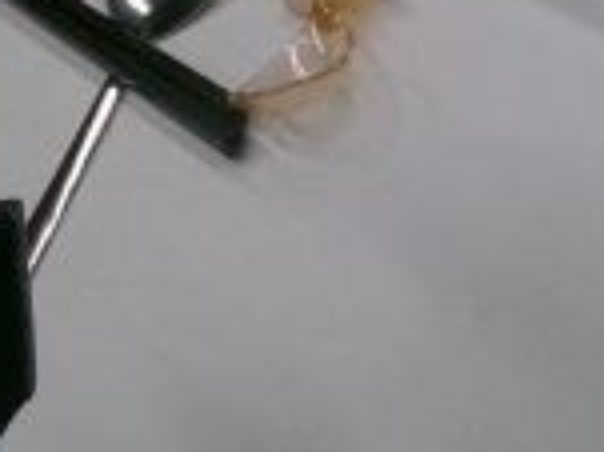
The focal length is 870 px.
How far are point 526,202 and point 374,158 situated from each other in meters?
0.035

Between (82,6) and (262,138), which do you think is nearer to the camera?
(262,138)

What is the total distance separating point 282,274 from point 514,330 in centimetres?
4.7

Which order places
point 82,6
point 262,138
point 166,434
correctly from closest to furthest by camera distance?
point 166,434, point 262,138, point 82,6

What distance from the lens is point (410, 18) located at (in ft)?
0.715

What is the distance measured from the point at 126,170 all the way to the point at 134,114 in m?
0.019

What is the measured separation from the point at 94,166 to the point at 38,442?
6.9 centimetres

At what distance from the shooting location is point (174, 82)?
0.680ft

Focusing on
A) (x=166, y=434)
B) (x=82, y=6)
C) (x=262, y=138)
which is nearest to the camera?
(x=166, y=434)

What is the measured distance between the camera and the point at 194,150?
202 millimetres

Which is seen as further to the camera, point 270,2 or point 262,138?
point 270,2

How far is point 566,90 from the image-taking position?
0.190 meters

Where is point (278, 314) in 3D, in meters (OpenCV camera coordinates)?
(-0.004, 0.017, 0.169)

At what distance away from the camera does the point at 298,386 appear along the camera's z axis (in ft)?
0.519

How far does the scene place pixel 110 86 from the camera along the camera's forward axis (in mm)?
223

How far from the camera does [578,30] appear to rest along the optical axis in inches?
7.96

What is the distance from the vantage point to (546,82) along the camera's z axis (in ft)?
0.635

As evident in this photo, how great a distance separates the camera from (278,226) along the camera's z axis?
18.3cm

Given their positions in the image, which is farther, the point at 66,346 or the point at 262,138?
the point at 262,138

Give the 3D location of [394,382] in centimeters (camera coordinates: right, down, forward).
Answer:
(1.6, 2.7, 15.5)

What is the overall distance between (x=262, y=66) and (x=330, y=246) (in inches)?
2.43

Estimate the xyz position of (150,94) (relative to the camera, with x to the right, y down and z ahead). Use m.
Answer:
(-0.036, -0.032, 0.210)

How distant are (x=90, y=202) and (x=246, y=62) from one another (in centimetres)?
5.3
